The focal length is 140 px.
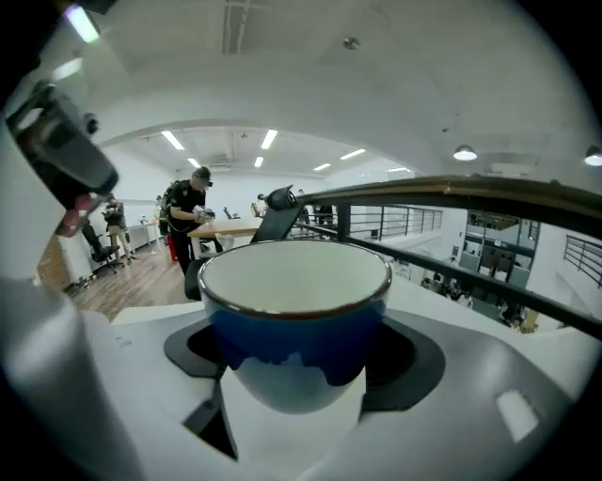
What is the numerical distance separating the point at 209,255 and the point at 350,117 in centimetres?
289.4

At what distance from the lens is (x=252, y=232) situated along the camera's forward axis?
4.024ft

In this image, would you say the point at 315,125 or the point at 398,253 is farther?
the point at 315,125

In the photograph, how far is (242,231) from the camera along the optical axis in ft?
3.874

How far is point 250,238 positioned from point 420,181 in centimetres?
125.3

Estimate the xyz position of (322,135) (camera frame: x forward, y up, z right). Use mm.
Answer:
(2055, 1716, 359)

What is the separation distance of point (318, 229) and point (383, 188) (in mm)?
521

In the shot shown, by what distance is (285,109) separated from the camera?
163.7cm

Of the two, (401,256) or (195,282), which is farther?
(195,282)

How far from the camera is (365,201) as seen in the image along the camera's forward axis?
0.506 meters

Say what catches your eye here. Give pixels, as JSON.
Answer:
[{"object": "cup", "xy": [293, 311]}]

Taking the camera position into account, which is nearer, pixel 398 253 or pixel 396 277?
pixel 396 277

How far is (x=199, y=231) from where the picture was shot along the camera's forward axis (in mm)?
1046

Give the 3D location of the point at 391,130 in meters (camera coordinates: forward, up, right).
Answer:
(2.292, 2.326, 1.950)

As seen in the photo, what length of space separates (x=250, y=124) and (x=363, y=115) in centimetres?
199.3

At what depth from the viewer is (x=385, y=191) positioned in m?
0.411

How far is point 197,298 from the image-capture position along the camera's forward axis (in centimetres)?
59.6

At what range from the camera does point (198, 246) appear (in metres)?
1.017
